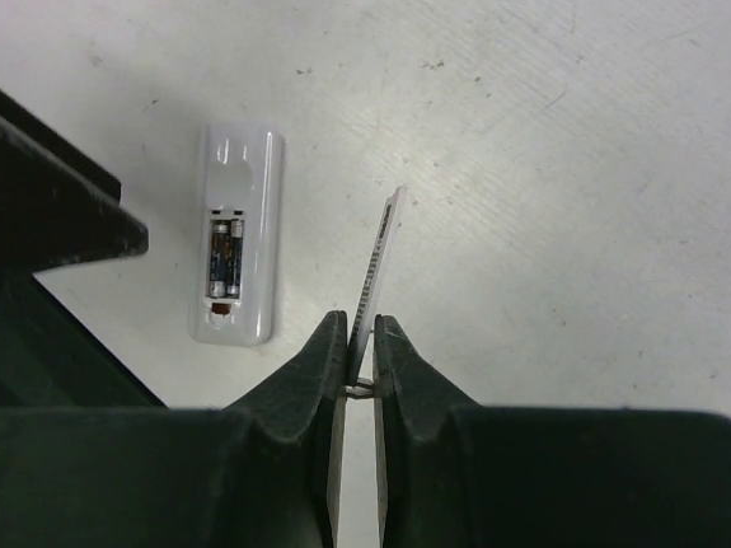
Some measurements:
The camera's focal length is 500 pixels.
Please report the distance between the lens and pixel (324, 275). Maybe 11.7 inches.
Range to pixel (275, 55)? 12.0 inches from the camera.
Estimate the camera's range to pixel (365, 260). 11.5 inches from the camera.
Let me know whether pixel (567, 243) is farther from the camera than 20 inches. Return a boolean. false
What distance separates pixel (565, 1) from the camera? It's 10.9 inches away.
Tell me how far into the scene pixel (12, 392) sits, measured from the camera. Depth: 13.1 inches.
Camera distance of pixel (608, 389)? The depth is 10.6 inches.
